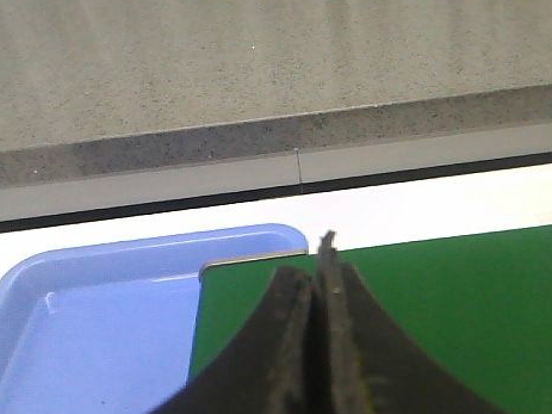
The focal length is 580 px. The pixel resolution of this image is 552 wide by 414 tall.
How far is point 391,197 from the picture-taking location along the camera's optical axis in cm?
58.5

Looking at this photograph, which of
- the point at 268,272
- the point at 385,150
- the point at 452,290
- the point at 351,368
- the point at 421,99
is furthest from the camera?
the point at 385,150

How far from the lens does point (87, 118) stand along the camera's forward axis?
23.78 inches

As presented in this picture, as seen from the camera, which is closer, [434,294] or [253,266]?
[434,294]

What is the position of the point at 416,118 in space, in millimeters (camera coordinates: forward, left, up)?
(554, -136, 85)

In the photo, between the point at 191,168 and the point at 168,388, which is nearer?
the point at 168,388

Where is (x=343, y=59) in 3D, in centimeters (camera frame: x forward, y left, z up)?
(64.7, -7.6, 16.7)

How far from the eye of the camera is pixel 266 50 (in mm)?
698

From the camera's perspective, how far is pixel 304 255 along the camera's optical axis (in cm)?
42.5

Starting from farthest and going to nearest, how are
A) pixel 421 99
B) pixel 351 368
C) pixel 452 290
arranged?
1. pixel 421 99
2. pixel 452 290
3. pixel 351 368

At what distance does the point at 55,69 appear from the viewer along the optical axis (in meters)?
0.733

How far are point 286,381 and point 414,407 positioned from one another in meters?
0.017

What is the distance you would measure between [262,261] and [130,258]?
0.499ft

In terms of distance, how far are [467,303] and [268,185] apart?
0.286 m

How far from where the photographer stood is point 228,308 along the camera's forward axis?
0.399m

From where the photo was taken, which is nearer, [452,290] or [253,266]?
[452,290]

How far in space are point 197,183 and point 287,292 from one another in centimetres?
51.1

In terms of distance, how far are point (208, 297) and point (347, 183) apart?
0.252 metres

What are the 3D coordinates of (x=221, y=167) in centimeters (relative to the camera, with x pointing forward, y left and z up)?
(59.3, 5.5, 4.0)

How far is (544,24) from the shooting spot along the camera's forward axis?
647 millimetres

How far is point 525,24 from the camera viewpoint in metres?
0.655

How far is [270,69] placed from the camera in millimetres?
649

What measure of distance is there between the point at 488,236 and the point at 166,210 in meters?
0.342
